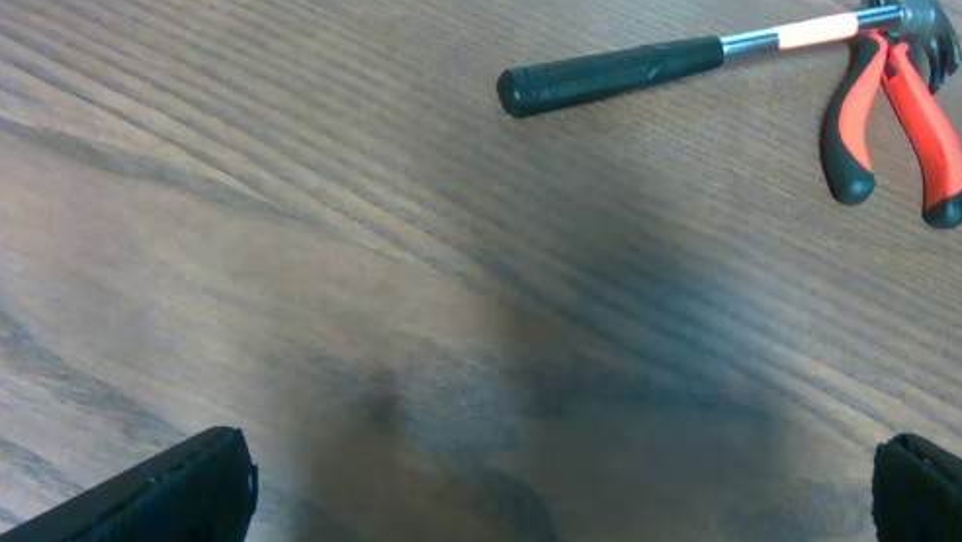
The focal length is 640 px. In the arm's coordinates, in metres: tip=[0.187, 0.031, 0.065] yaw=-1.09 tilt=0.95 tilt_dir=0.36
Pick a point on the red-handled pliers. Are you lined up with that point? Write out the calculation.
Red-handled pliers: pixel (880, 55)
Where the gripper would land if lowered straight down: (509, 511)
Gap right in the image ≈ 0.134 m
Gap up in the image ≈ 0.165 m
Image right, in the arm's axes = (cos(yaw), sin(yaw)) = (cos(-1.09), sin(-1.09)) = (0.462, -0.887)
Image up, in the arm's axes = (-sin(yaw), cos(yaw)) = (0.887, 0.462)
Move = gap right × image right + gap up × image up = 0.134 × (0.462, -0.887) + 0.165 × (0.887, 0.462) = (0.208, -0.043) m
New position = tip + move = (0.187, 0.031) + (0.208, -0.043) = (0.395, -0.012) m
Distance to move = √(0.208² + (-0.043)²) = 0.212 m
Lined up (within 0.02 m)? 0.212 ≥ 0.02, so no
